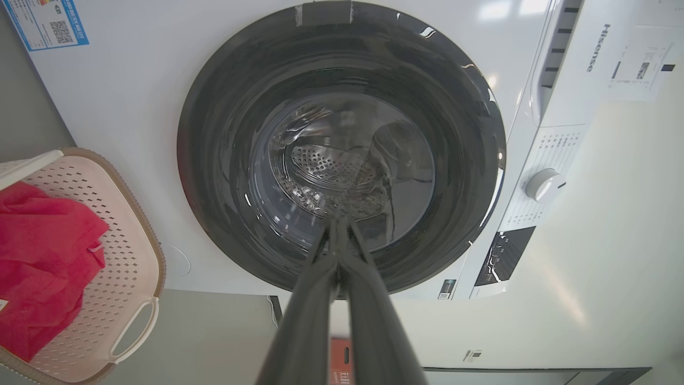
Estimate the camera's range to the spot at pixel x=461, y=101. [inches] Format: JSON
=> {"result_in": 14.0}
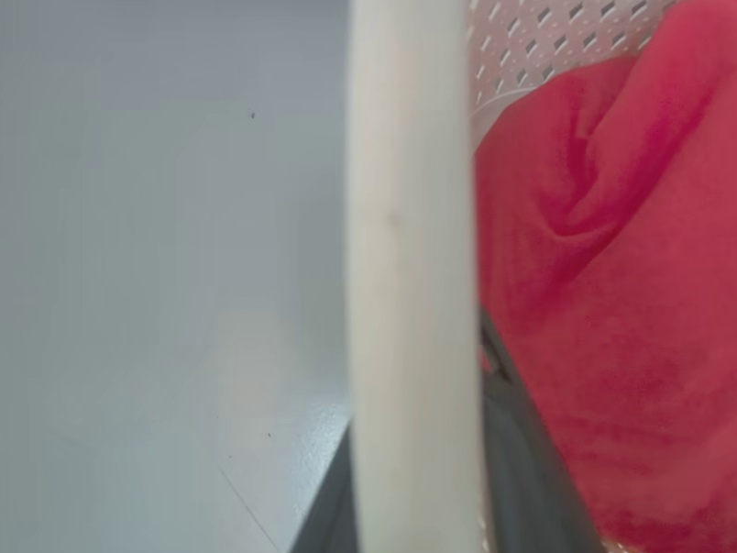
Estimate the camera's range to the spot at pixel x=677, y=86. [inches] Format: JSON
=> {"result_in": 4.6}
